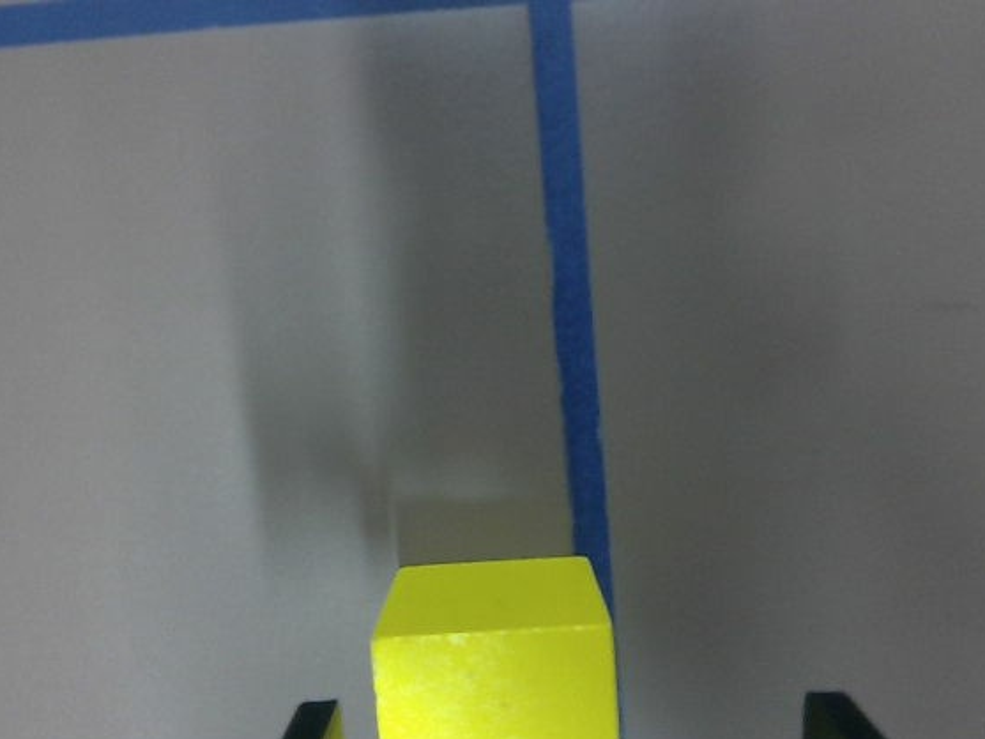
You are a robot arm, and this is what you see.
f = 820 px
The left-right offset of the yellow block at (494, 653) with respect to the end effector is 0.6 in left.
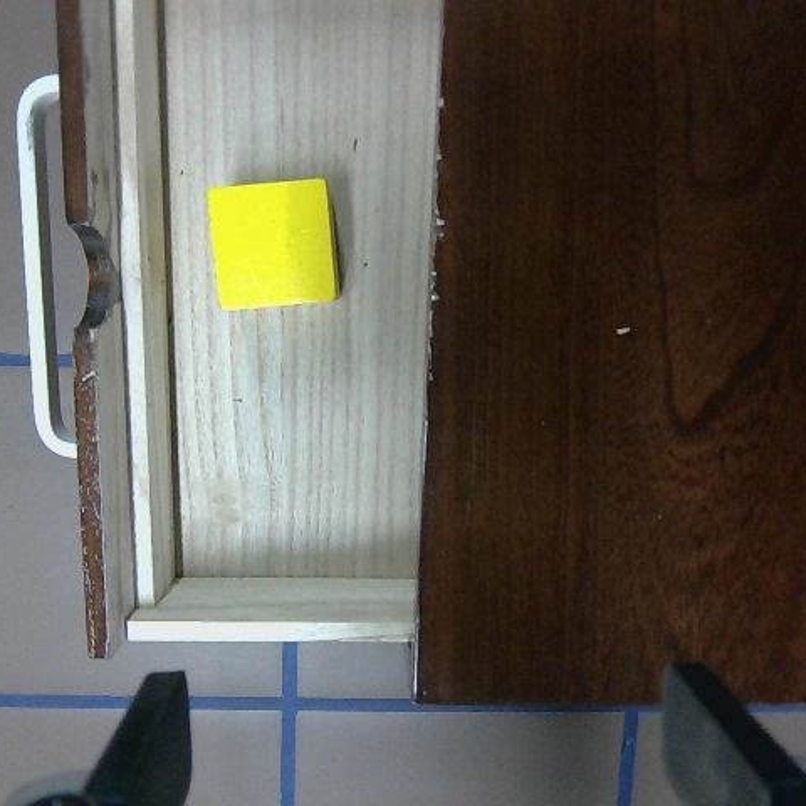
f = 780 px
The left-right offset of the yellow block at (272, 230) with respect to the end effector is 2.0 in left.
